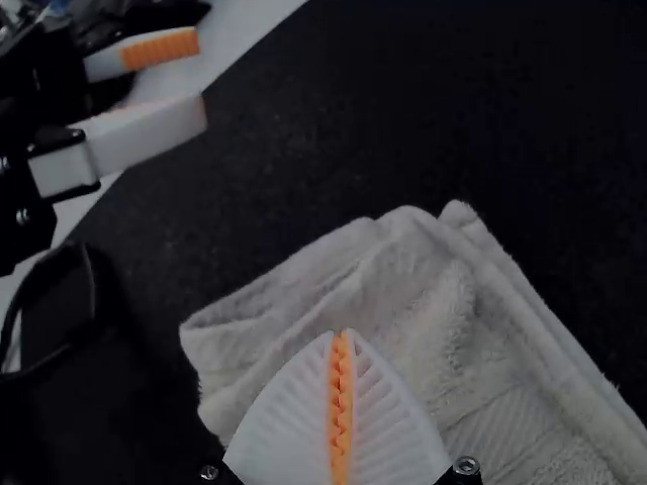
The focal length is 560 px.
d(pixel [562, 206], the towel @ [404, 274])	7 centimeters
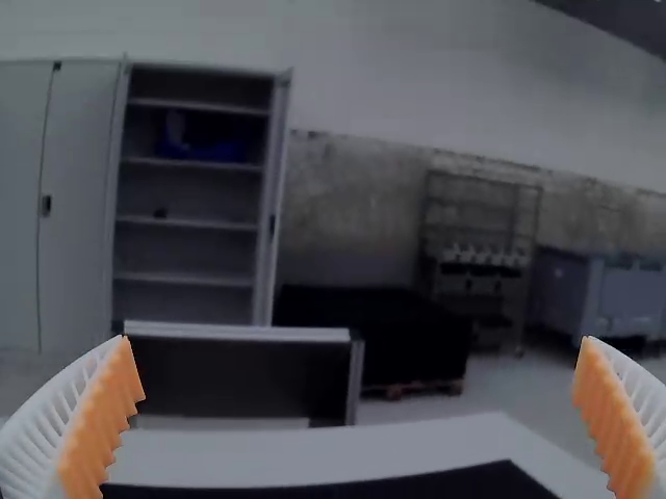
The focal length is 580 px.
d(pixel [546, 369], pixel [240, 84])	319 centimeters
